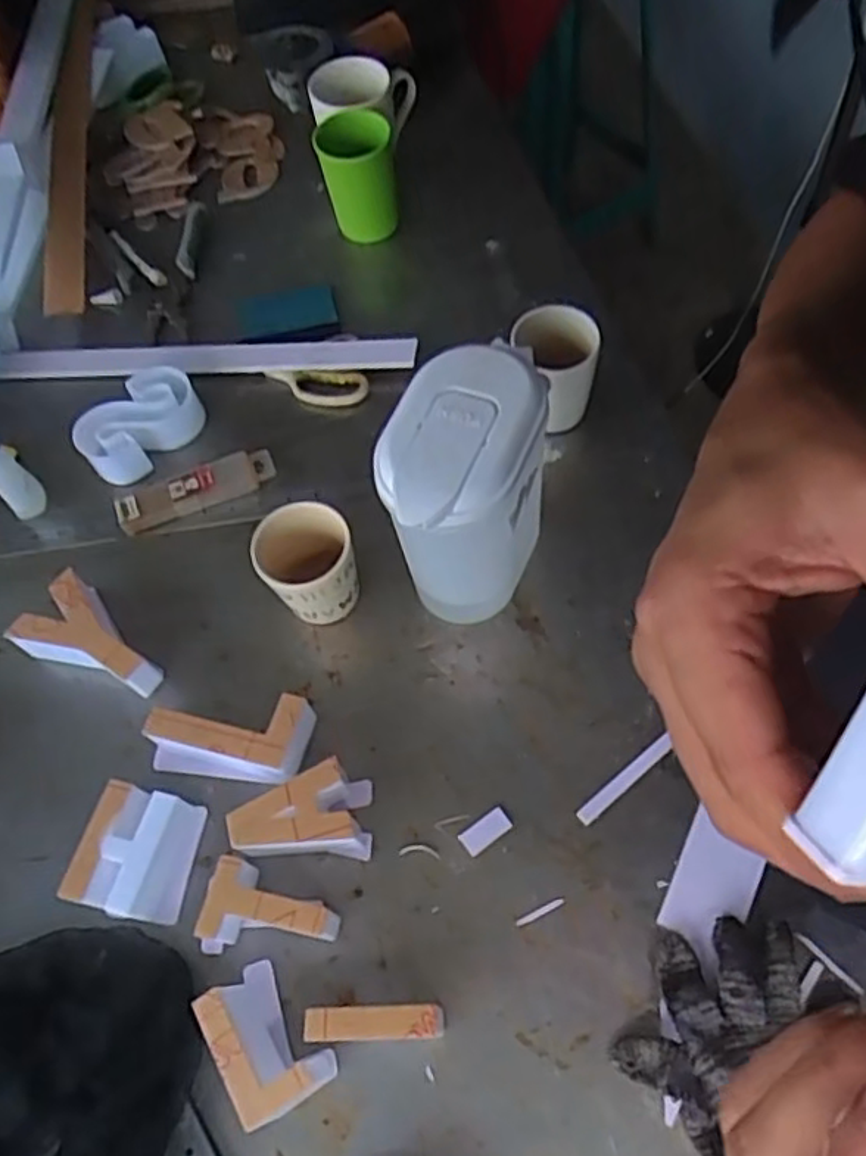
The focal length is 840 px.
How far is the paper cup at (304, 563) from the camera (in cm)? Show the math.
Endpoints: (310, 500), (311, 625)
Actual span ≈ 9.9 cm
Span in pixels = sqrt((311 - 310)^2 + (625 - 500)^2) = 125 px
Depth = focal length * actual span / span in pixels = 840 * 9.9 / 125 = 66.5 cm
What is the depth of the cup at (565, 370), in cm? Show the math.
Endpoints: (555, 304), (555, 436)
Actual span ≈ 11.5 cm
Span in pixels = 436 - 304 = 132 px
Depth = focal length * actual span / span in pixels = 840 * 11.5 / 132 = 73.2 cm
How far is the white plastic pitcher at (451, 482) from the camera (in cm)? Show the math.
Endpoints: (466, 344), (451, 623)
Actual span ≈ 20.3 cm
Span in pixels = sqrt((466 - 451)^2 + (623 - 344)^2) = 279 px
Depth = focal length * actual span / span in pixels = 840 * 20.3 / 279 = 61.1 cm
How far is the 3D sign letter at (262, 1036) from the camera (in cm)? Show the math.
Endpoints: (216, 986), (293, 1110)
Actual span ≈ 9.3 cm
Span in pixels = sqrt((293 - 216)^2 + (1110 - 986)^2) = 146 px
Depth = focal length * actual span / span in pixels = 840 * 9.3 / 146 = 53.5 cm
